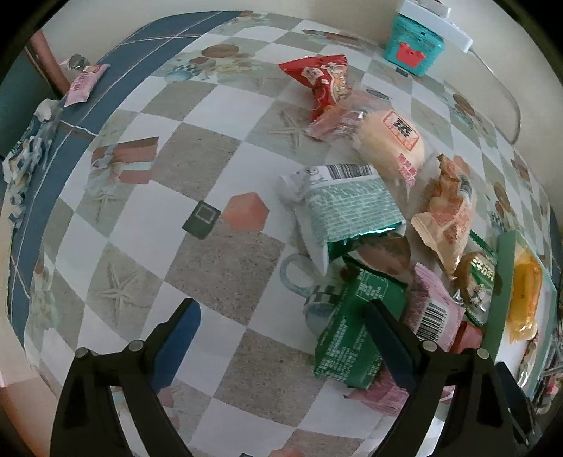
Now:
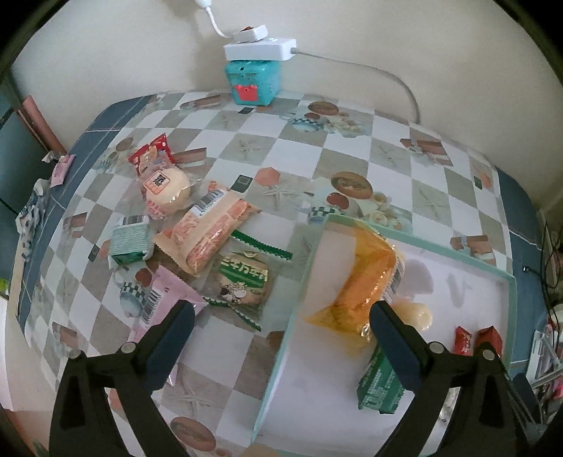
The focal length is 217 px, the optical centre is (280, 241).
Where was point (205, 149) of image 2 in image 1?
[388, 101]
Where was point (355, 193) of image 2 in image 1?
[504, 205]
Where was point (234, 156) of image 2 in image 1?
[427, 126]
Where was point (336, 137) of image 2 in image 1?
[484, 143]
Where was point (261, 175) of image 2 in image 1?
[457, 162]
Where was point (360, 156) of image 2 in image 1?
[500, 170]
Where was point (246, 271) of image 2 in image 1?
[485, 273]
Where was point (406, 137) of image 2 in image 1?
[512, 159]
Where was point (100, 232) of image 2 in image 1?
[214, 177]
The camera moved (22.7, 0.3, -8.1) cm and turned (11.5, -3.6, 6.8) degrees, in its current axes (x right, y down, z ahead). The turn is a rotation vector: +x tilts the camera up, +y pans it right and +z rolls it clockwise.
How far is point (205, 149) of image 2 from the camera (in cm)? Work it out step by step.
In image 1: (388, 101)
Lens distortion: too large to triangulate
Estimated depth: about 28.8 cm
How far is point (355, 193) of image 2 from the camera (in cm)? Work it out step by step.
In image 1: (504, 205)
Lens distortion: too large to triangulate
Estimated depth: about 24.4 cm
